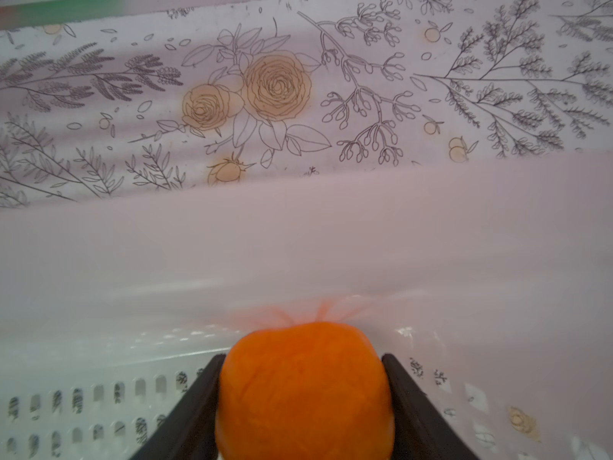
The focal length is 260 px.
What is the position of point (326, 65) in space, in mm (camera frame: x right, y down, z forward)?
(12, -87, 144)

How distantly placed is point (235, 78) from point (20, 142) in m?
0.120

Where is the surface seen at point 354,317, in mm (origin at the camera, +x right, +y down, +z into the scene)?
(23, 40, 125)

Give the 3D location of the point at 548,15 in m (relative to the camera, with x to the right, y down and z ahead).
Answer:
(0.146, -0.122, 0.154)

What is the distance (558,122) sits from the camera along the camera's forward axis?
145 millimetres

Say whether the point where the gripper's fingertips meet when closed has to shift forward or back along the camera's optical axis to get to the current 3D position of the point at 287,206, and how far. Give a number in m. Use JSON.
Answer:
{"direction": "forward", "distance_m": 0.036}

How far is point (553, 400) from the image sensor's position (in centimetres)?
12.9

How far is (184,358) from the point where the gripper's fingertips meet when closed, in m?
0.064

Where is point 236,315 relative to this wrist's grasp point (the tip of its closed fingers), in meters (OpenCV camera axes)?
(-0.033, -0.009, 0.031)

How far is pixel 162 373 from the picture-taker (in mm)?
123

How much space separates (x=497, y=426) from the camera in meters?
0.126

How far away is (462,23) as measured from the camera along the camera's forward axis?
0.150 meters

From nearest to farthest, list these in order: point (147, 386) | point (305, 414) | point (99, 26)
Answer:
point (305, 414) < point (147, 386) < point (99, 26)

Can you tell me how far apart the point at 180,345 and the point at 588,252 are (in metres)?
0.213

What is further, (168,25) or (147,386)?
(168,25)

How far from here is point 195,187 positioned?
133mm

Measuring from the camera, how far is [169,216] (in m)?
0.130

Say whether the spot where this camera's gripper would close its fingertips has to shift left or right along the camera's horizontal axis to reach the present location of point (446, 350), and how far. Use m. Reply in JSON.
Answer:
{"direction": "right", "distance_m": 0.069}

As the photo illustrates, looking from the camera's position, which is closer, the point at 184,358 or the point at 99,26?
the point at 184,358

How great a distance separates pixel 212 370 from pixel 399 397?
5.8 centimetres

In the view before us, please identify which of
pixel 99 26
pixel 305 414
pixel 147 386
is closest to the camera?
pixel 305 414

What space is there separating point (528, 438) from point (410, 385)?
0.104 metres

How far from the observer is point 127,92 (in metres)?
0.141

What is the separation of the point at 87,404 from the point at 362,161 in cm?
17.3

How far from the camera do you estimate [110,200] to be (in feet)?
0.432

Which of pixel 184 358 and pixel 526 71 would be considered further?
pixel 526 71
